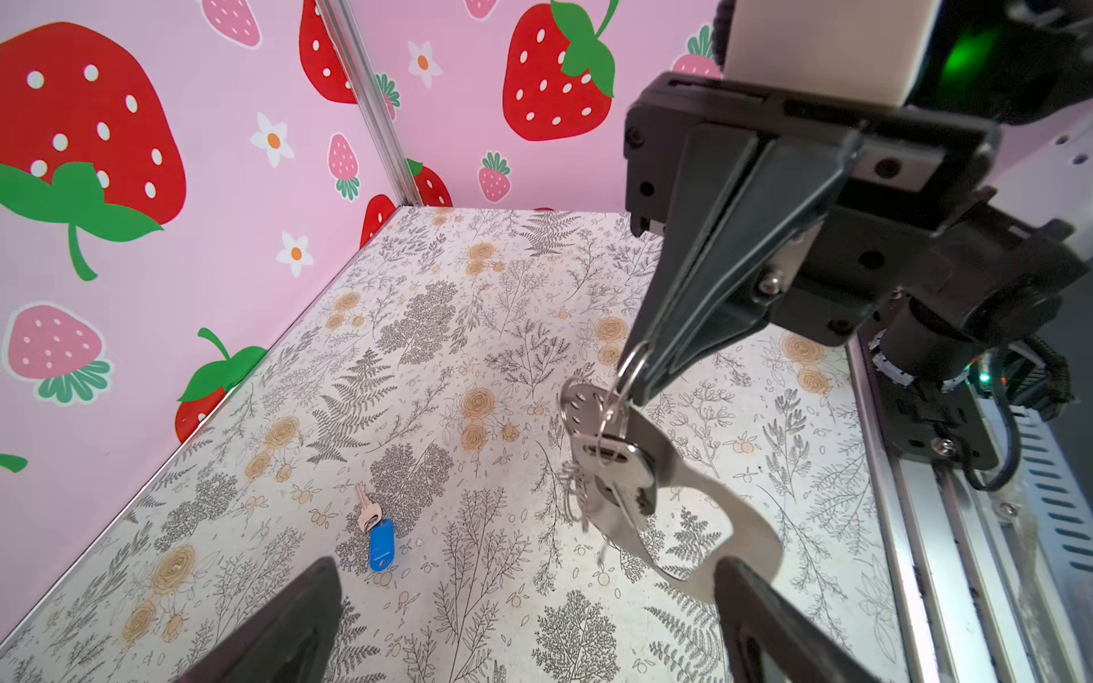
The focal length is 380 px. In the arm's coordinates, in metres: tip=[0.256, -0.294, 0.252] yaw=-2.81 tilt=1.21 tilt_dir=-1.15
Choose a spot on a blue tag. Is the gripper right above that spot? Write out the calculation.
Blue tag: at (379, 541)
Spot straight below the gripper: (598, 676)
Error right in the image ≈ -0.185 m
Error up in the image ≈ 0.093 m
Image right, in the arm's axes = (cos(yaw), sin(yaw)) = (cos(-2.81), sin(-2.81)) = (-0.946, -0.326)
Image up, in the arm's axes = (-sin(yaw), cos(yaw)) = (0.326, -0.946)
Move = error right × image right + error up × image up = -0.185 × (-0.946, -0.326) + 0.093 × (0.326, -0.946) = (0.205, -0.028) m
New position = tip + move = (0.256, -0.294) + (0.205, -0.028) = (0.461, -0.322) m
Length of the move = √(0.205² + (-0.028)²) = 0.207 m
Lined up (within 0.02 m)? 0.207 ≥ 0.02, so no
